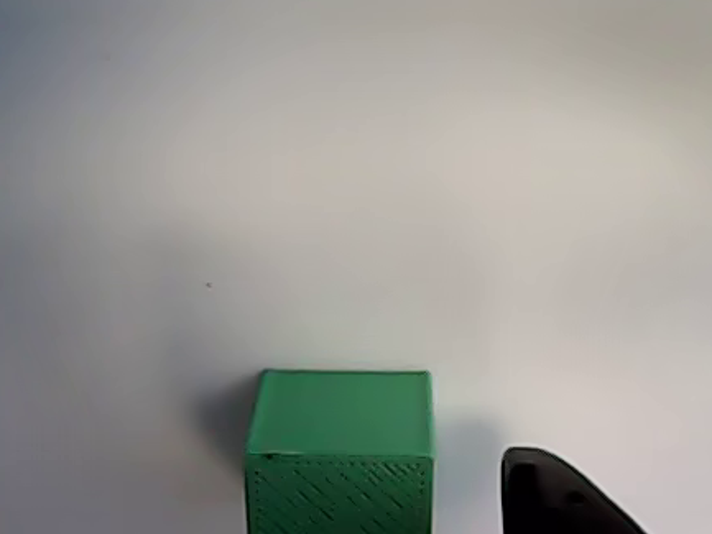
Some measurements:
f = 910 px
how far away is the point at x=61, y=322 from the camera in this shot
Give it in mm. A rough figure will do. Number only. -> 122
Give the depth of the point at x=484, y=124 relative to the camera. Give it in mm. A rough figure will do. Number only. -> 109
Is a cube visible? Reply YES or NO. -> YES
